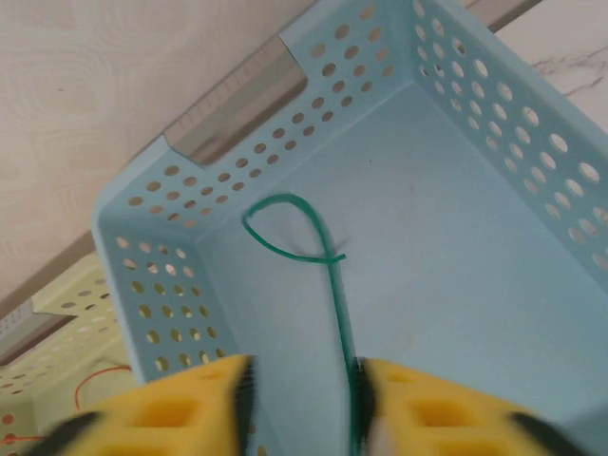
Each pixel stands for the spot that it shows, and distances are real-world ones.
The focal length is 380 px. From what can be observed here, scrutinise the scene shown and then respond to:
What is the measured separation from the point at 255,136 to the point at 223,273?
0.326 feet

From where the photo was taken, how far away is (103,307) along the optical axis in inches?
9.63

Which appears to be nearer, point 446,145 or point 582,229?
point 582,229

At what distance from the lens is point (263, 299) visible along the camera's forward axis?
24.5 centimetres

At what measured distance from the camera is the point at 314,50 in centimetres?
18.9

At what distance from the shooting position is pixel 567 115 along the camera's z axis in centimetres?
13.0

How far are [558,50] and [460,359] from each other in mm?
183

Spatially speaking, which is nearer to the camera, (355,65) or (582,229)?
(582,229)

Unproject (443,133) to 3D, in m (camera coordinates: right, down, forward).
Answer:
(0.082, -0.058, 0.221)

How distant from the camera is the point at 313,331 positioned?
0.23 meters

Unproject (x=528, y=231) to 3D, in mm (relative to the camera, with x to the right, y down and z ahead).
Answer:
(117, 0, 194)

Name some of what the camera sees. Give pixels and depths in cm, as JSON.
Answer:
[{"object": "blue basket", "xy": [162, 285], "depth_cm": 21.9}]

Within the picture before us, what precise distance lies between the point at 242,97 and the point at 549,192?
0.510 ft

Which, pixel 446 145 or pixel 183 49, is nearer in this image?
pixel 183 49

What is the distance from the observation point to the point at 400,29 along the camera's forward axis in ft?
0.63

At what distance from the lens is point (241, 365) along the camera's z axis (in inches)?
3.25

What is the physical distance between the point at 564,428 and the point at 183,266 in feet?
0.73

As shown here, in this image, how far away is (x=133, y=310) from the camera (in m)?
0.19
